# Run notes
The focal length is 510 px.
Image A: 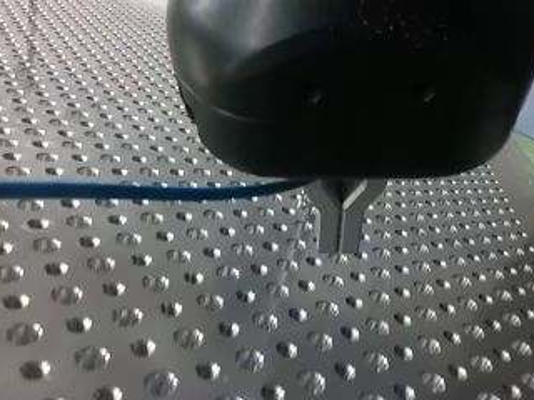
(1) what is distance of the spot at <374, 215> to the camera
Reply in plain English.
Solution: It's roughly 276 mm from the lens.
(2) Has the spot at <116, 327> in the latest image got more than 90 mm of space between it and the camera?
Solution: Yes.
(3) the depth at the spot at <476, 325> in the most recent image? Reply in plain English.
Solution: About 204 mm from the camera.
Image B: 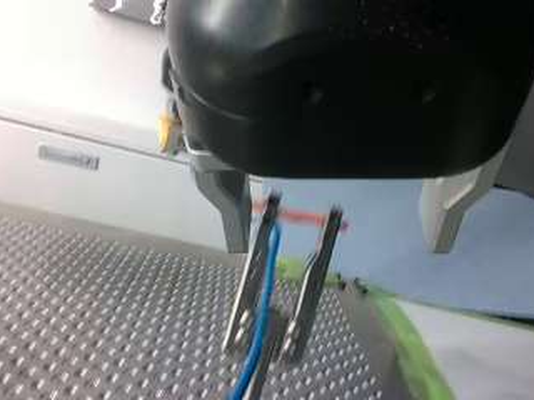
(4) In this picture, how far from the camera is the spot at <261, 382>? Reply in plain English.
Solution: The depth is 200 mm.
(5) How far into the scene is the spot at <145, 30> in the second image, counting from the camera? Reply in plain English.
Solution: Around 1229 mm.
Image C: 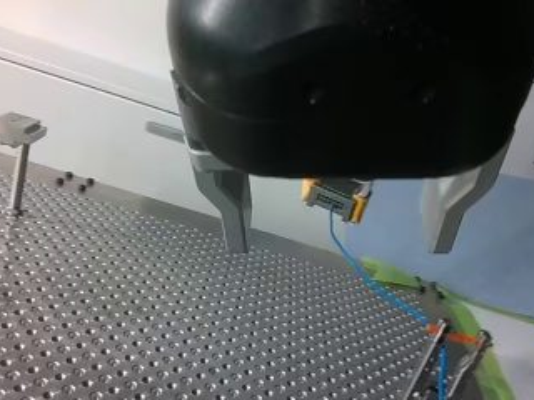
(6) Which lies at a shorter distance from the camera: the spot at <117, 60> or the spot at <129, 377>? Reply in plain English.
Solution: That's the spot at <129, 377>.
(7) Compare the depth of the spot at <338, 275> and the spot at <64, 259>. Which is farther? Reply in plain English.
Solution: The spot at <338, 275>.
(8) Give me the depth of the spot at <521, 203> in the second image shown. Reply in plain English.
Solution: Depth: 1089 mm.
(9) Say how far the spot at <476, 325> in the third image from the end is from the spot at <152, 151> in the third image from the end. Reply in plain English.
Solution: Straight line: 182 mm.
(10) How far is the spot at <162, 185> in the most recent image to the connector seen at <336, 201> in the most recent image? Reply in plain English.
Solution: Best guess: 800 mm.
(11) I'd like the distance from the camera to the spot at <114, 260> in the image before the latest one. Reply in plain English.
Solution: Approximately 540 mm.
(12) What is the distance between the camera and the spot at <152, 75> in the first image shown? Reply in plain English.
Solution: Roughly 406 mm.
